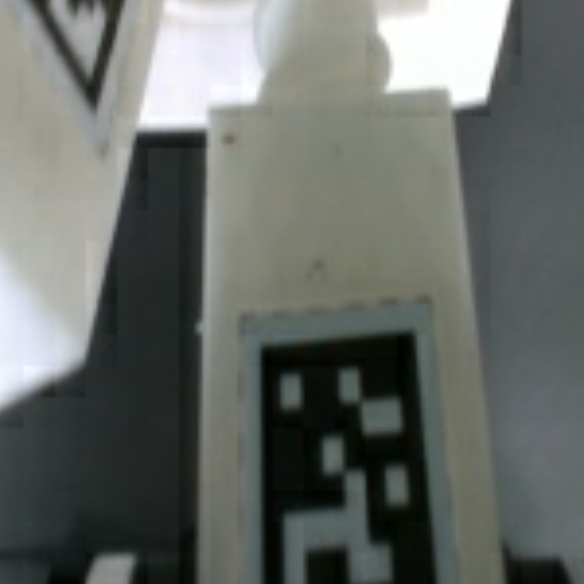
### So how far away from us is pixel <554, 453> in this picture?
A. 70 centimetres B. 33 centimetres C. 15 centimetres D. 150 centimetres
B

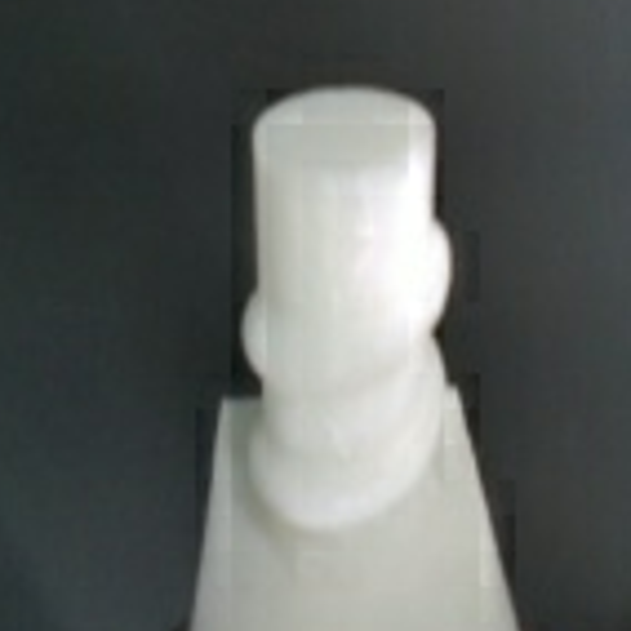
### So how far away from us is pixel <171, 384> in this picture?
A. 7 centimetres B. 13 centimetres C. 3 centimetres D. 2 centimetres
B

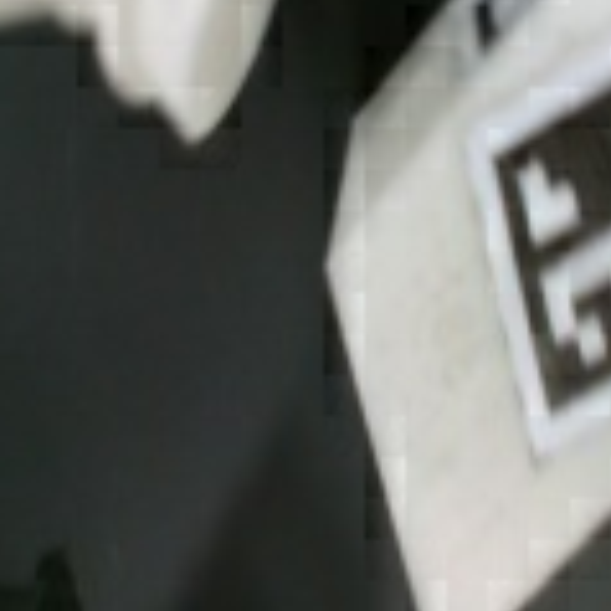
### So how far away from us is pixel <94, 207> in this picture?
A. 13 centimetres B. 21 centimetres C. 33 centimetres
A

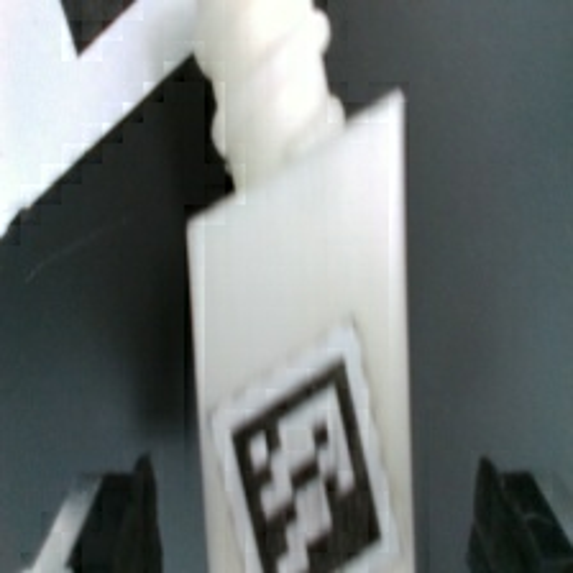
### So how far away from us is pixel <37, 157> in this picture?
A. 9 centimetres B. 15 centimetres
A

